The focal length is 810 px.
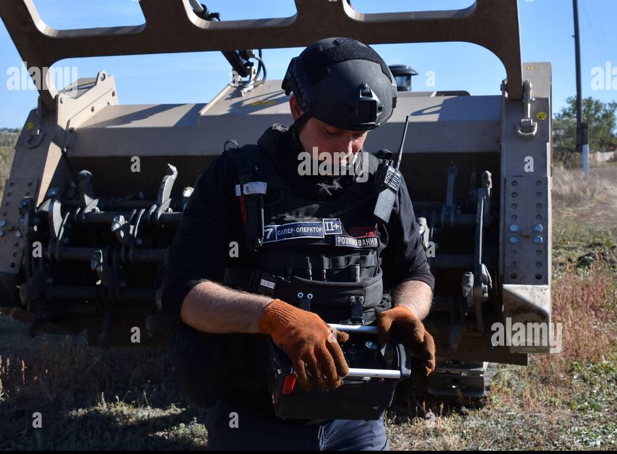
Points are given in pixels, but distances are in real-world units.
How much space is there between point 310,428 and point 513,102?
284 centimetres

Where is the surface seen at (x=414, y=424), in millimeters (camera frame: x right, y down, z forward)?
(658, 1222, 5061)

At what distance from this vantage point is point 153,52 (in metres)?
5.11

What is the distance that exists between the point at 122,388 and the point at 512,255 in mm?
3019

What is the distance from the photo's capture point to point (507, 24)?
4.52 m

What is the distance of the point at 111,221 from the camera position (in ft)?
15.8

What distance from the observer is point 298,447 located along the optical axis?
2.52 meters

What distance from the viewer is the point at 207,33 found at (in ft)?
16.5

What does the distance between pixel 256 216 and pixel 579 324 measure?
5.24m

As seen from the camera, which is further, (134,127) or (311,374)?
(134,127)

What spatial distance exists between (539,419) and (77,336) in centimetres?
383

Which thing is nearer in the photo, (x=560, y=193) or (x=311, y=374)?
(x=311, y=374)

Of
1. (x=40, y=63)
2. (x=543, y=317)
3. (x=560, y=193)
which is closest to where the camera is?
(x=543, y=317)

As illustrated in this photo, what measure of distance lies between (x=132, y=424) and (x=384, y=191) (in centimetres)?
311

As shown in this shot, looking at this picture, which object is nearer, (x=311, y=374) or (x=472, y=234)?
(x=311, y=374)

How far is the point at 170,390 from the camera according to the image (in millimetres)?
5740

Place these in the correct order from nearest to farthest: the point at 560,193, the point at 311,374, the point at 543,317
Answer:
1. the point at 311,374
2. the point at 543,317
3. the point at 560,193

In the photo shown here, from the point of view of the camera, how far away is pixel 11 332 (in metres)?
7.82

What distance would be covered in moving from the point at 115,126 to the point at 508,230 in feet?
8.73

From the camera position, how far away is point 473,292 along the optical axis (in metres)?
4.13

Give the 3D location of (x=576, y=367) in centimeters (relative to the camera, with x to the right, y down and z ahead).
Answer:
(204, 106, 617)

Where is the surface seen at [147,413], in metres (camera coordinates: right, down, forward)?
(-1.03, 1.19, 5.29)

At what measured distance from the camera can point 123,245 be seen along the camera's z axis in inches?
182
